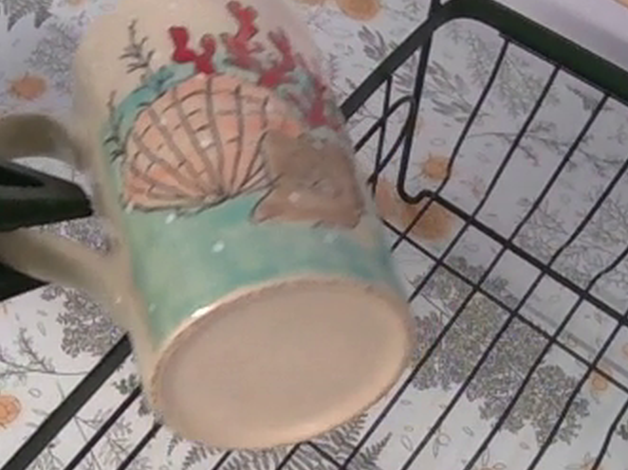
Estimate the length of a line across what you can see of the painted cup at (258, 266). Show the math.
Physical size ≈ 14.7 cm
Endpoints: (76, 61), (376, 398)
Size in the image = √((376 − 76)² + (398 − 61)²) = 451 px
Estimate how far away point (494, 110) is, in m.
0.55
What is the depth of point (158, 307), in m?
0.21
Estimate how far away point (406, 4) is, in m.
0.58
